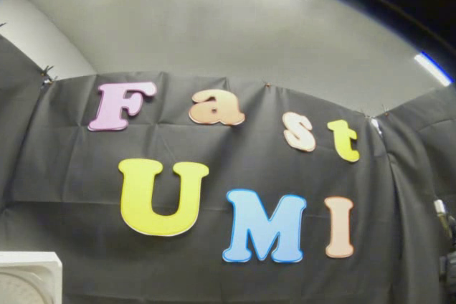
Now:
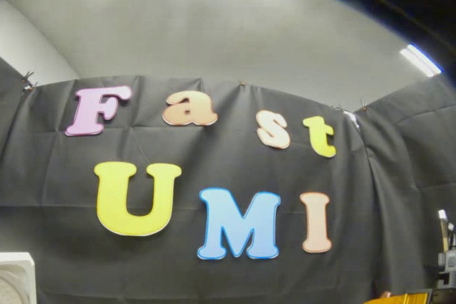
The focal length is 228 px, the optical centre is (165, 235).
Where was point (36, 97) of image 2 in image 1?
[56, 91]
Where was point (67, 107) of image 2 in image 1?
[89, 101]
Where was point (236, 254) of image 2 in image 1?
[261, 257]
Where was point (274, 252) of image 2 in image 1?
[298, 256]
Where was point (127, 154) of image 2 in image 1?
[153, 151]
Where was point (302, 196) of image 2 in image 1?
[327, 201]
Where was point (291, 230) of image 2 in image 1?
[315, 234]
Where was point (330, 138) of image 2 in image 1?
[353, 142]
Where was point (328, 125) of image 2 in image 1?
[351, 129]
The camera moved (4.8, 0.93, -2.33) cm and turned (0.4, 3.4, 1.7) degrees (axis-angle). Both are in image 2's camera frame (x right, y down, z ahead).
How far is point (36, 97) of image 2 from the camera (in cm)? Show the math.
Same point in image 1: (56, 91)
Lens distortion: too large to triangulate
Depth ~ 89.2 cm
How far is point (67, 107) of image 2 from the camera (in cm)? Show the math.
Same point in image 1: (89, 101)
Lens distortion: too large to triangulate
Depth ~ 90.5 cm
